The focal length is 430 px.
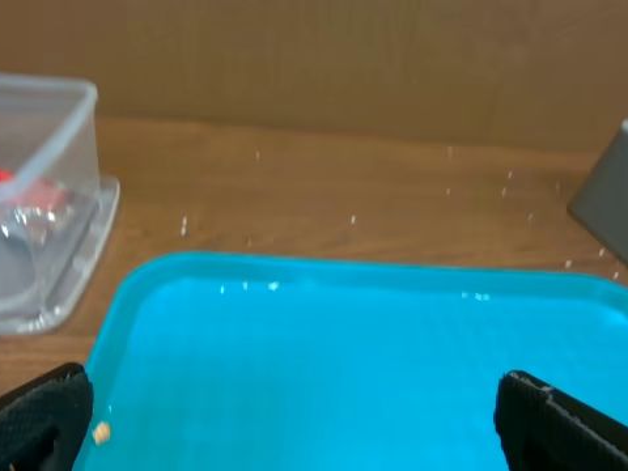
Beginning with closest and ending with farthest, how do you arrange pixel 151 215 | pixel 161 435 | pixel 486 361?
1. pixel 161 435
2. pixel 486 361
3. pixel 151 215

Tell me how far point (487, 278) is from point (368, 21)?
349mm

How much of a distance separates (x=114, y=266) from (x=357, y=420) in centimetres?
21.5

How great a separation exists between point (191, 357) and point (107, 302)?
81 mm

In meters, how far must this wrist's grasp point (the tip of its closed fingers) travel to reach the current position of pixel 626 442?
0.060

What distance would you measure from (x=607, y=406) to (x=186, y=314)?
0.925 ft

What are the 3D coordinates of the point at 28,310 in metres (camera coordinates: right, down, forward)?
(-0.190, 0.050, 0.271)

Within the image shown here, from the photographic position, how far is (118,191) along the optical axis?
0.396 metres

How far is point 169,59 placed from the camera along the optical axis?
0.524 meters

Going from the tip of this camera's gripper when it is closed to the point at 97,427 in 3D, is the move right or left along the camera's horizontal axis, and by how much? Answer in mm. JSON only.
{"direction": "left", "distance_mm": 108}

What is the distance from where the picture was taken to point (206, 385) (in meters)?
0.249

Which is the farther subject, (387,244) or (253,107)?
(253,107)

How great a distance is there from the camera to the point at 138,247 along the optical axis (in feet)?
1.136

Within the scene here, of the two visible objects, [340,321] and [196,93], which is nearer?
[340,321]

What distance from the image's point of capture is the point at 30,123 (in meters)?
0.346

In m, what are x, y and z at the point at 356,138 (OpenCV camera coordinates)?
(0.058, -0.135, 0.592)

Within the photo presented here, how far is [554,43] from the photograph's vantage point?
1.842 feet

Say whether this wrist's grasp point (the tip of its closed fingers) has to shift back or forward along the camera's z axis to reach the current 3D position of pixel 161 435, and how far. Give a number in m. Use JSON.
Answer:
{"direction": "forward", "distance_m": 0.126}

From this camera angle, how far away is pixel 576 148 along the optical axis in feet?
2.157

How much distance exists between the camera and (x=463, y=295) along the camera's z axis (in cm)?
34.8

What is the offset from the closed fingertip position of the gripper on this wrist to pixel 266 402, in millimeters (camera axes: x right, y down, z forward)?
(-23, 63, 151)

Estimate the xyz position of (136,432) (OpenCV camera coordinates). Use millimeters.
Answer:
(-94, 104, 220)

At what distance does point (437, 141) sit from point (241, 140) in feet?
0.928

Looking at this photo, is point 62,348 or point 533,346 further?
point 533,346

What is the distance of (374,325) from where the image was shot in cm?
30.8

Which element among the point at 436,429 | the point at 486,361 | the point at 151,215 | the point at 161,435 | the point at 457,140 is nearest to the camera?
the point at 161,435

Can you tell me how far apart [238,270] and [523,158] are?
474 mm
